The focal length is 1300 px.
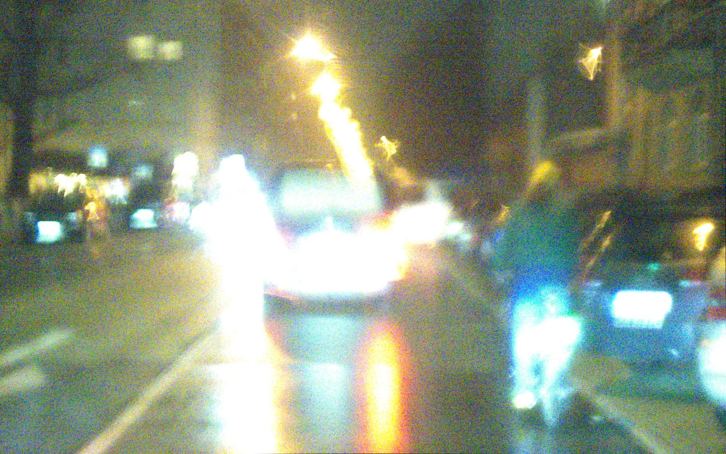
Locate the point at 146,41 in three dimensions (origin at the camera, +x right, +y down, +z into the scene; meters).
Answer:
(-12.57, -10.57, 76.27)

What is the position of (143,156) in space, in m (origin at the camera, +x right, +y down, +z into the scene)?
(-10.96, -3.30, 65.25)

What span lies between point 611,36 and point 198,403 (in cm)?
3817

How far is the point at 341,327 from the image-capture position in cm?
1701

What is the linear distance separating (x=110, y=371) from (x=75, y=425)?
126 inches

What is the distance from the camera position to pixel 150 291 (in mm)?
19861

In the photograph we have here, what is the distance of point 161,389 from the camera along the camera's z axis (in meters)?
10.2

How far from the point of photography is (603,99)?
153ft

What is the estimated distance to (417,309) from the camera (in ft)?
55.9

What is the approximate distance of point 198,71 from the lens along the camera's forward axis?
77.2m

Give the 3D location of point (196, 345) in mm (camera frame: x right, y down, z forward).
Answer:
(-1661, 1239, 13139)

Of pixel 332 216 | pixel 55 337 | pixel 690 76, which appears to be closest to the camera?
pixel 55 337

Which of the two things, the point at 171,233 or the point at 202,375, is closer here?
the point at 202,375

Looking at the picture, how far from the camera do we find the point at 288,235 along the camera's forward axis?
1721 centimetres

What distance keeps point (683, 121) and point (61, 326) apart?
24523 mm

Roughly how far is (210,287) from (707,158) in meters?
16.3

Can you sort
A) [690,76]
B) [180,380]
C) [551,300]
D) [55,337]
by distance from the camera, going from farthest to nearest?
[690,76] → [55,337] → [180,380] → [551,300]

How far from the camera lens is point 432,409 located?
9158 mm

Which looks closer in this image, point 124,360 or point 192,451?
point 192,451

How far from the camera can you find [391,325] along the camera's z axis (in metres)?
17.1

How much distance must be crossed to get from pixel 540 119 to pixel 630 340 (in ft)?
199

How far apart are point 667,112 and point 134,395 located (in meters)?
28.2
